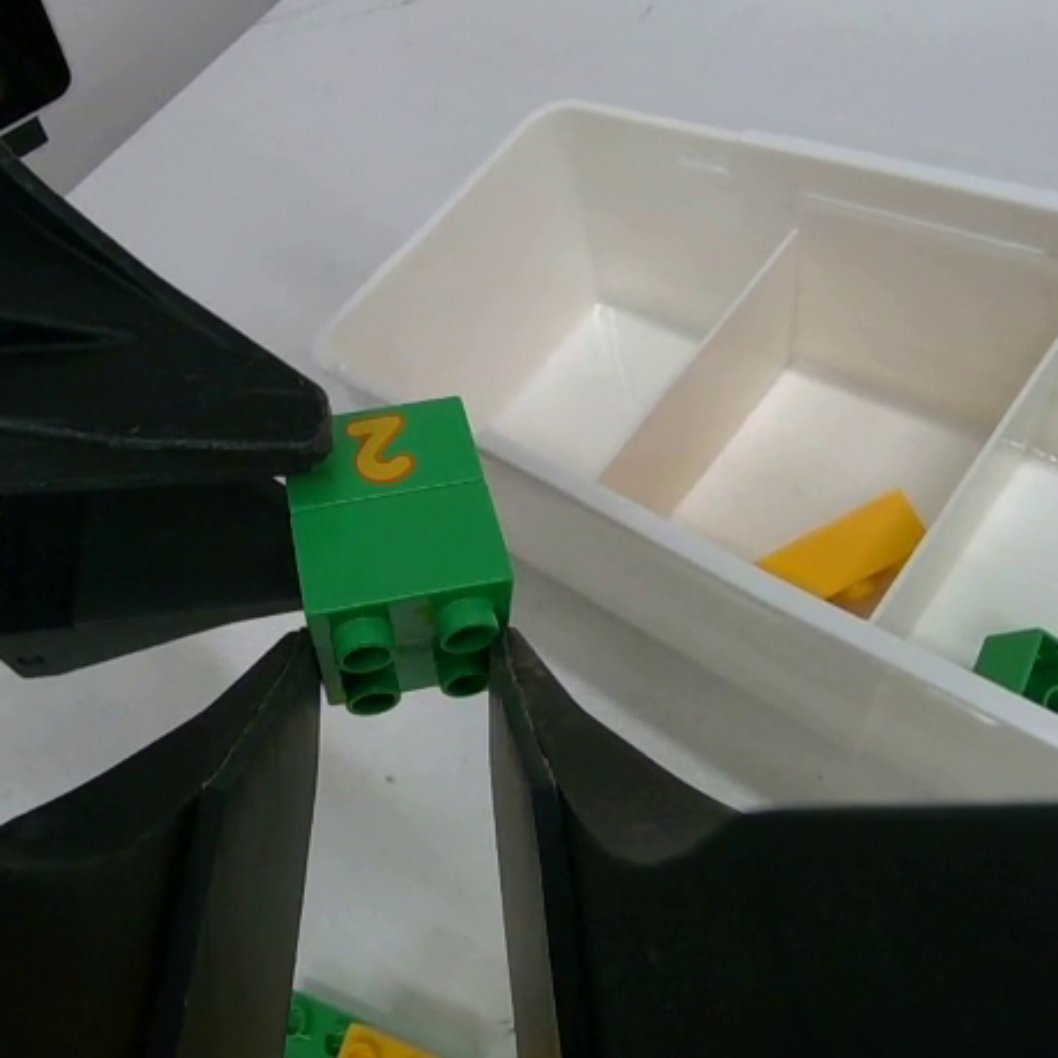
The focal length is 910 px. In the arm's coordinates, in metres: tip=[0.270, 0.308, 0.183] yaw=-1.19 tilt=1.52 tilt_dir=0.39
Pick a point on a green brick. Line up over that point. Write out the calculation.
Green brick: at (399, 540)
Spot straight below the gripper: (405, 652)
Error right in the image: about 0.006 m
Error up in the image: about 0.009 m
Image right, in the arm's axes = (cos(yaw), sin(yaw)) = (cos(-1.19), sin(-1.19)) = (0.372, -0.928)
Image up, in the arm's axes = (-sin(yaw), cos(yaw)) = (0.928, 0.372)
Move = error right * image right + error up * image up = 0.006 * (0.372, -0.928) + 0.009 * (0.928, 0.372) = (0.011, -0.002) m
New position = tip + move = (0.270, 0.308) + (0.011, -0.002) = (0.281, 0.306) m
Length of the move = sqrt(0.011^2 + (-0.002)^2) = 0.011 m
Lined up before moving (within 0.02 m)? 0.011 < 0.02, so yes
